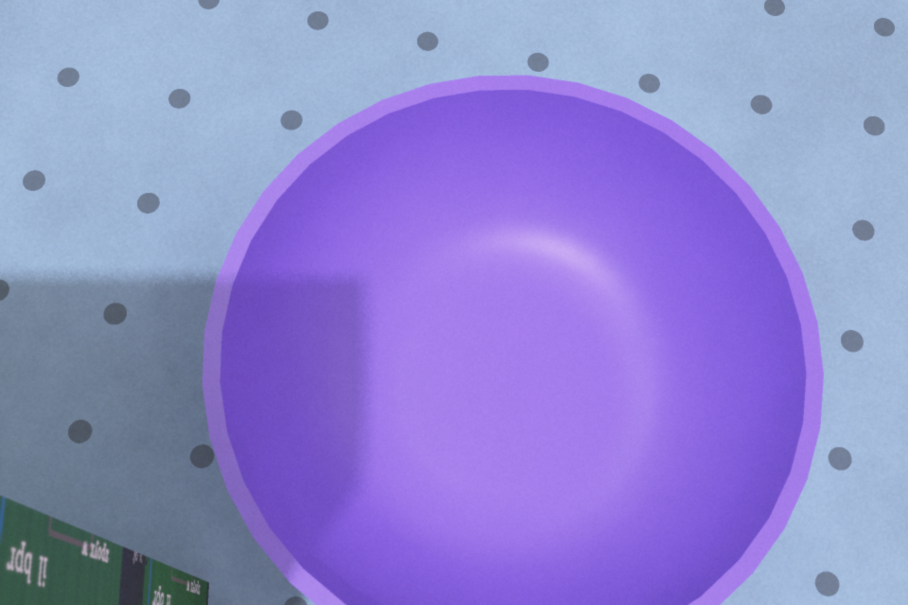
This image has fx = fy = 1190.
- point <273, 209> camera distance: 21.2 centimetres
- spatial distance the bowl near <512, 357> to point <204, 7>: 10.3 centimetres
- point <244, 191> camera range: 24.6 centimetres
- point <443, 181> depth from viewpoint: 23.3 centimetres
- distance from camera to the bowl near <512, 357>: 23.2 centimetres
